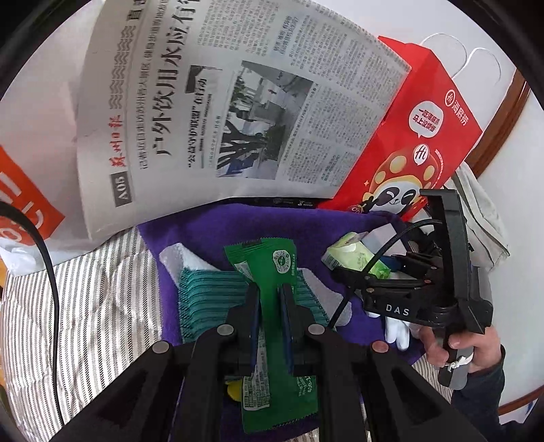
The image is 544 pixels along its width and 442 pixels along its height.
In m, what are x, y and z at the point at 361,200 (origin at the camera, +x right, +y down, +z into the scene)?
(0.132, -0.050, 0.269)

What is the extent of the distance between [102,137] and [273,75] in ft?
0.41

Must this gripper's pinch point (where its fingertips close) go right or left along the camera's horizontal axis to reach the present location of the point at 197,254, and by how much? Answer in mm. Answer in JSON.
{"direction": "left", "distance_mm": 63}

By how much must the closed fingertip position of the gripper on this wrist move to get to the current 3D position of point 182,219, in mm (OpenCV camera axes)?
(-77, -50, 45)

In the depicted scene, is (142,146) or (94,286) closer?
(142,146)

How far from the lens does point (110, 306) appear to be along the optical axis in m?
0.14

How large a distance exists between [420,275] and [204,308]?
22.0 centimetres

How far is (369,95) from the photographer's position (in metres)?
0.15

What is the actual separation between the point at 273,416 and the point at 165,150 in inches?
7.06

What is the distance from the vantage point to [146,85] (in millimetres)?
93

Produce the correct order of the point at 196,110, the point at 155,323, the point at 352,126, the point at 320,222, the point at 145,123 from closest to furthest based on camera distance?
1. the point at 145,123
2. the point at 196,110
3. the point at 155,323
4. the point at 352,126
5. the point at 320,222

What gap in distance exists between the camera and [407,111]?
16.2 centimetres

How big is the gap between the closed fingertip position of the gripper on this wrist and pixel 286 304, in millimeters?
35

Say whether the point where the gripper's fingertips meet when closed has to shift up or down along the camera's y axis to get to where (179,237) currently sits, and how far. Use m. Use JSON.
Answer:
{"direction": "up", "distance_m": 0.034}

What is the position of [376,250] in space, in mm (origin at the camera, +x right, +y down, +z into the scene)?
(147, 18, 257)

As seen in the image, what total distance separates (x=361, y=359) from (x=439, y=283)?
133 mm

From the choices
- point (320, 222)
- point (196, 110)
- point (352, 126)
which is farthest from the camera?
point (320, 222)

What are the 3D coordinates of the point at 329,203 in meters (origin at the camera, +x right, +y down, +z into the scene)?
(0.083, -0.044, 0.268)

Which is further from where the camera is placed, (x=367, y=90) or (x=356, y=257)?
(x=356, y=257)

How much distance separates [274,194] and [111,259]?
0.18 meters

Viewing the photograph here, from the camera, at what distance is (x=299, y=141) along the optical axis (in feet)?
0.58

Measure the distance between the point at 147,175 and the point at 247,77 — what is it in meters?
0.10

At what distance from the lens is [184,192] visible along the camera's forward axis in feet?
0.50

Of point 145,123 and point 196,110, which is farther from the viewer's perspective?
point 196,110

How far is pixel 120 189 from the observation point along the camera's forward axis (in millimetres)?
102

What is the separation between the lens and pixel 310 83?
134 millimetres

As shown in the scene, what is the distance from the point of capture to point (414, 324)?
0.18m
